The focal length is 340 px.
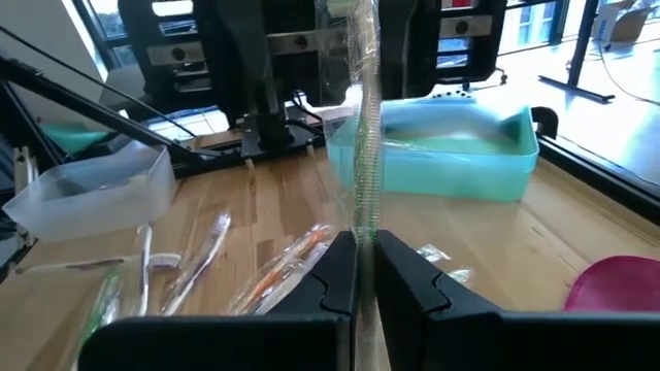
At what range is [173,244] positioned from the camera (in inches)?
16.52

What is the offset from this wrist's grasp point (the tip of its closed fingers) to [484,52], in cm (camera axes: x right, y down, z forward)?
(6.9, -9.0, 7.0)

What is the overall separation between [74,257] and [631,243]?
24.94 inches

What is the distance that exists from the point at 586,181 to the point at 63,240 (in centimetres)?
69.4

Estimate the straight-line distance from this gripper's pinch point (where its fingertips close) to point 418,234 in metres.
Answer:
0.28

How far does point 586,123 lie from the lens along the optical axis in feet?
7.30

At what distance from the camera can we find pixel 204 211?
474mm

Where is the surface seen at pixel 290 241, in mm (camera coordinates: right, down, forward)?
(-55, 67, 394)

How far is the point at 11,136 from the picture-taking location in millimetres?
482

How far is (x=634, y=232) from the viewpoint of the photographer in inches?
13.14

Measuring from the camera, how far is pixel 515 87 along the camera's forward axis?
9.668ft

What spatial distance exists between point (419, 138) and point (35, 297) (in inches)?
21.87

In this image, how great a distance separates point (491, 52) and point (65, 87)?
22.47 inches

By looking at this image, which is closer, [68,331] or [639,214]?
[68,331]

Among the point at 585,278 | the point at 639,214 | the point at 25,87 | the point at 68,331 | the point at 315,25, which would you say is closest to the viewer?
the point at 315,25

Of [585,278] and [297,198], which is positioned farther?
[297,198]

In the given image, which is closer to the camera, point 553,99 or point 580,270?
point 580,270

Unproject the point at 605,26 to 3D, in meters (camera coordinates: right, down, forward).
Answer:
(2.639, -1.556, 3.252)

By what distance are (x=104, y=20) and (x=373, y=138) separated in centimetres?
364.6

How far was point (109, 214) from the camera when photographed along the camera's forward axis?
451 millimetres

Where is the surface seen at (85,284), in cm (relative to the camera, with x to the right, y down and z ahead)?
(-28.8, 11.5, 37.7)

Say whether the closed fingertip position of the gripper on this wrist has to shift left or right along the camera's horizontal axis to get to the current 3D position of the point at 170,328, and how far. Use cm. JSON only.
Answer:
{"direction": "left", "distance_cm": 2.8}

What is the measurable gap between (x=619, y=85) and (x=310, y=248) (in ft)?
10.84

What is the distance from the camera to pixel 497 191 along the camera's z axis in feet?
1.29

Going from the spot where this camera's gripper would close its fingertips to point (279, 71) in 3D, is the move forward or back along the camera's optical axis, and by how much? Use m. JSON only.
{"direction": "forward", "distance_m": 0.070}

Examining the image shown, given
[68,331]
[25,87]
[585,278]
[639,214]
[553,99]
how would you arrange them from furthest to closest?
[553,99], [25,87], [639,214], [68,331], [585,278]

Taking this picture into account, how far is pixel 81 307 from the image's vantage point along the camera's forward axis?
349 mm
